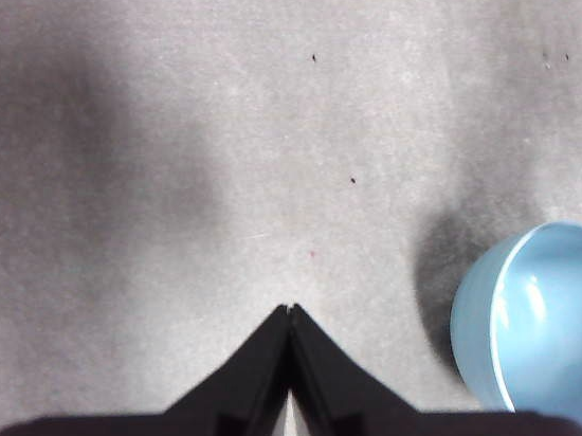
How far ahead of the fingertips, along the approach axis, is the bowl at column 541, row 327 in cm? 17cm
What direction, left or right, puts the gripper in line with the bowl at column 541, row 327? Right
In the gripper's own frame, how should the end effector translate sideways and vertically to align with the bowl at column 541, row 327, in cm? 16cm right, then 10cm down
